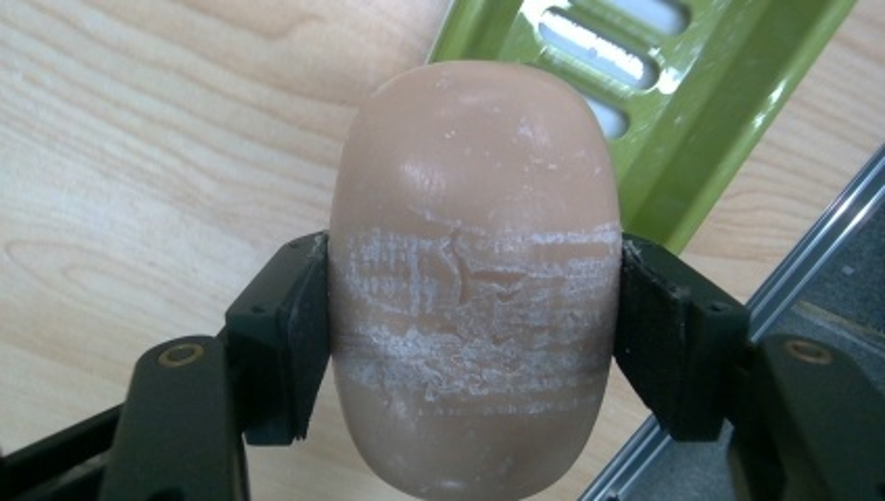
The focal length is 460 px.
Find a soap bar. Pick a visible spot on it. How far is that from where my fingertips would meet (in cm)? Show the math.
Where the fingertips would meet: pixel (477, 276), depth ≈ 11.2 cm
Soap bar: pixel (474, 282), depth ≈ 7.5 cm
Ahead = object depth - fingertip depth = 7.5 - 11.2 = -3.7 cm
Right of the fingertips ≈ -0.3 cm
Down from the fingertips ≈ -0.1 cm
Total distance = √(ahead² + right² + down²) = √((-3.7)² + (-0.3)² + (-0.1)²) = 3.7 cm
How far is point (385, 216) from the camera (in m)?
0.07
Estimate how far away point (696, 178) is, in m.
0.13
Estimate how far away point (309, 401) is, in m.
0.08
